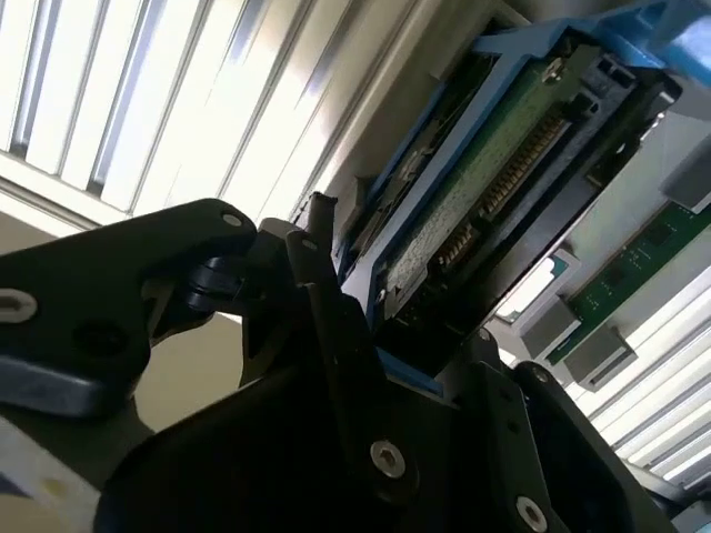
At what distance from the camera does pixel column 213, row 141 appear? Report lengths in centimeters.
Close to 22.9cm.
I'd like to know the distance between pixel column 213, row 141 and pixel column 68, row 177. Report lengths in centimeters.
9.0cm
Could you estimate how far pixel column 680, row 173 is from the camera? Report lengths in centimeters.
Pixel column 680, row 173 sits about 21.8cm away.
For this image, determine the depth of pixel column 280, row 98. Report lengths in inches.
The depth is 8.5in.
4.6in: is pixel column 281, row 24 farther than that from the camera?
Yes.
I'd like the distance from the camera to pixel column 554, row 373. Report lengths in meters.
0.280m.
